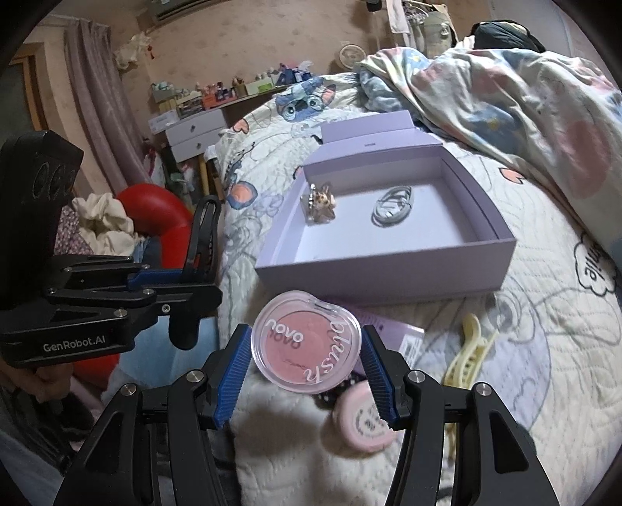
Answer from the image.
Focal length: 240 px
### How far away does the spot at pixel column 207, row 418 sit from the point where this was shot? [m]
0.061 metres.

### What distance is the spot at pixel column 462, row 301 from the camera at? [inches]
7.1 inches.

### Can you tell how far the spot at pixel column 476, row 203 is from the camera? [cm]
20.0 centimetres.

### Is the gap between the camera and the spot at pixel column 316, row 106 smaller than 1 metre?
Yes.

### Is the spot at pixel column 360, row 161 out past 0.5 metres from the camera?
No.

